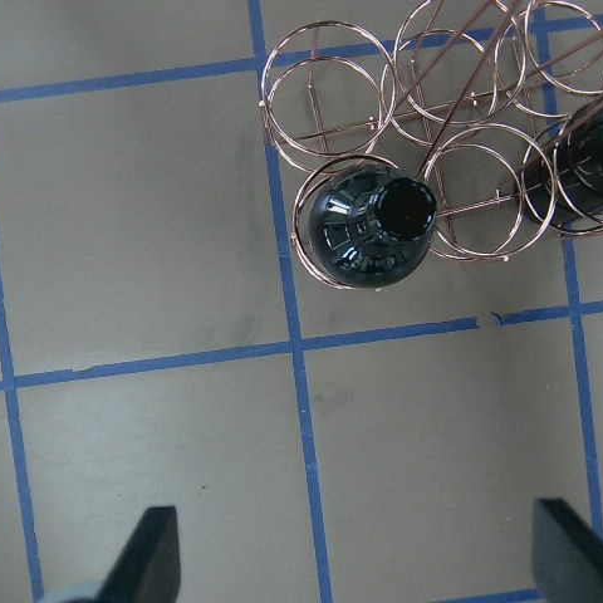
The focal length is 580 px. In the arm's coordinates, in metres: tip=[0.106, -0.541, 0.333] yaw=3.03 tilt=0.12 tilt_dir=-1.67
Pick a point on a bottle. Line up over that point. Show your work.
Bottle: pixel (371, 220)
Going straight down, the gripper lands at: (325, 382)
Error right in the picture ≈ 0.015 m
Error up in the picture ≈ 0.095 m
Picture right, in the arm's axes = (cos(yaw), sin(yaw)) = (cos(3.03), sin(3.03)) = (-0.994, 0.111)
Picture up, in the arm's axes = (-sin(yaw), cos(yaw)) = (-0.111, -0.994)
Move = error right × picture right + error up × picture up = 0.015 × (-0.994, 0.111) + 0.095 × (-0.111, -0.994) = (-0.025, -0.093) m
New position = tip + move = (0.106, -0.541) + (-0.025, -0.093) = (0.081, -0.634) m
Length of the move = √((-0.025)² + (-0.093)²) = 0.096 m
Already lined up (within 0.02 m)? 0.096 ≥ 0.02, so no
